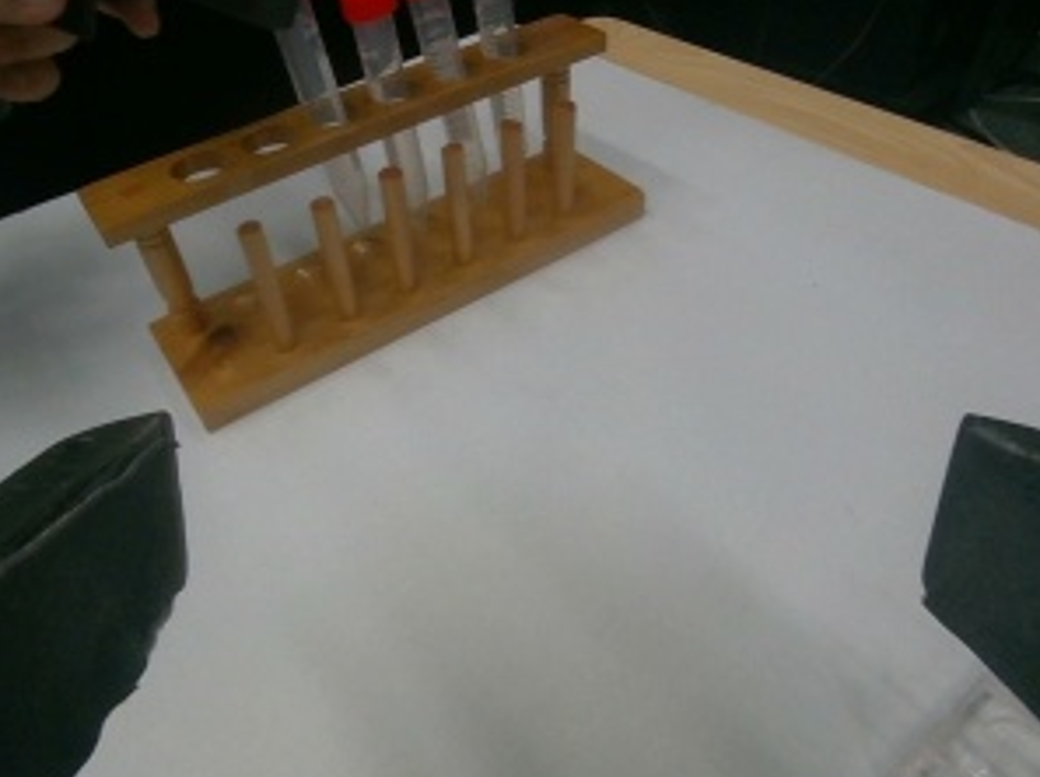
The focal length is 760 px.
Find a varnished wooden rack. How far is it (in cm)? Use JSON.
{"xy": [250, 337], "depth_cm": 33.0}
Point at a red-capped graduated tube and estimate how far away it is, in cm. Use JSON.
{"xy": [435, 22], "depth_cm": 31.8}
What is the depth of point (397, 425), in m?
0.308
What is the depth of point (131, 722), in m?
0.231
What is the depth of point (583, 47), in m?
0.349
